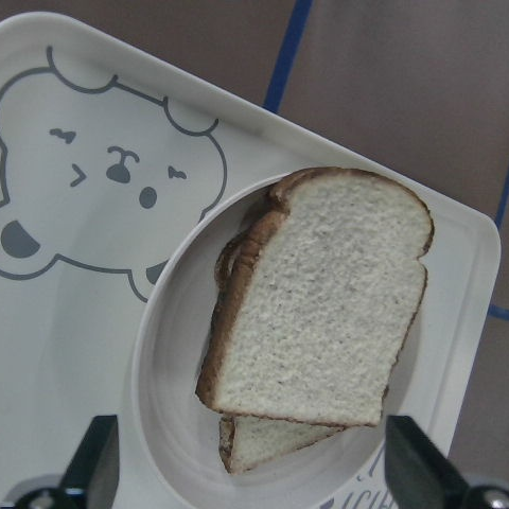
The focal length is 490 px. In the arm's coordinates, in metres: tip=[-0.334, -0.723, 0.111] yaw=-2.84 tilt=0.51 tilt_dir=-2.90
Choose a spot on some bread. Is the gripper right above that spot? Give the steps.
Bread: at (319, 301)
Spot straight below the gripper: (138, 348)
Error right in the picture ~ 0.083 m
Error up in the picture ~ 0.022 m
Picture right, in the arm's axes = (cos(yaw), sin(yaw)) = (cos(-2.84), sin(-2.84)) = (-0.955, -0.297)
Picture up, in the arm's axes = (-sin(yaw), cos(yaw)) = (0.297, -0.955)
Move = error right * picture right + error up * picture up = 0.083 * (-0.955, -0.297) + 0.022 * (0.297, -0.955) = (-0.073, -0.046) m
New position = tip + move = (-0.334, -0.723) + (-0.073, -0.046) = (-0.407, -0.769) m
Length of the move = sqrt((-0.073)**2 + (-0.046)**2) = 0.086 m
Lined up (within 0.02 m)? 0.086 >= 0.02, so no
